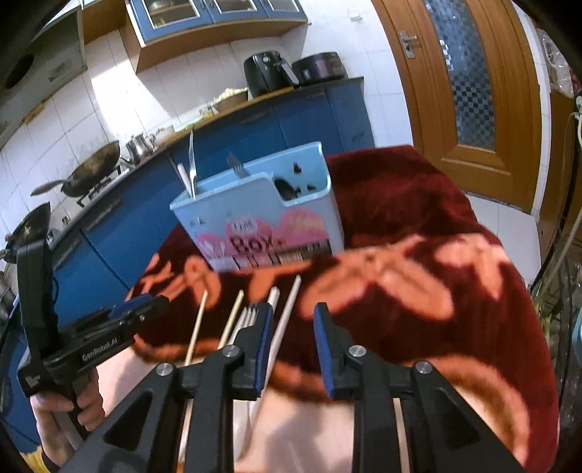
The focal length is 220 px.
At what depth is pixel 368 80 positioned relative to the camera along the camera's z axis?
40.69 inches

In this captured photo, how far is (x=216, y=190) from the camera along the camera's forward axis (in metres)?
0.211

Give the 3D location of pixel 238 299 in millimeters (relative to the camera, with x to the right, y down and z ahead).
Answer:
(-56, 50, 230)

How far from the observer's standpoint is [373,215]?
0.901 ft

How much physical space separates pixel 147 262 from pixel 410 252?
2.471ft

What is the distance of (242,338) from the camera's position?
8.8 cm

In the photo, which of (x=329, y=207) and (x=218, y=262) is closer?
(x=329, y=207)

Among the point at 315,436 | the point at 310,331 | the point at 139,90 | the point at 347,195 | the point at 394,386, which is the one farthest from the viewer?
the point at 139,90

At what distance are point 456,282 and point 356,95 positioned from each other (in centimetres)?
138.9

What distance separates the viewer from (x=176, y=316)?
0.826 feet

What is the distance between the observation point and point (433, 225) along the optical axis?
9.07 inches

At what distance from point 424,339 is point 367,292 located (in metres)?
0.069

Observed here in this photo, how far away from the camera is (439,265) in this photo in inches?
6.92

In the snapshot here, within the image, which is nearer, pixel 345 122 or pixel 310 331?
pixel 310 331

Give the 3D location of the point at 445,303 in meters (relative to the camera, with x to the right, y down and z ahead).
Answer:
(0.127, 0.042, 0.149)

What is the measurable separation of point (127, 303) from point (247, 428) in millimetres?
172

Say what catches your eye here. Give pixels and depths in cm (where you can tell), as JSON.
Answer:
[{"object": "red flowered blanket", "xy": [419, 226], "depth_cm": 24.4}, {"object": "fork", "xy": [236, 165], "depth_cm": 20.0}, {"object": "wooden door", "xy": [469, 91]}, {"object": "wooden chopsticks", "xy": [196, 328], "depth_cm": 22.1}, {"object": "white chopsticks", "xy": [285, 320], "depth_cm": 19.4}, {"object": "knife", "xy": [192, 160], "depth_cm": 28.0}]

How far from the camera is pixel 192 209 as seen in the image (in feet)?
0.763
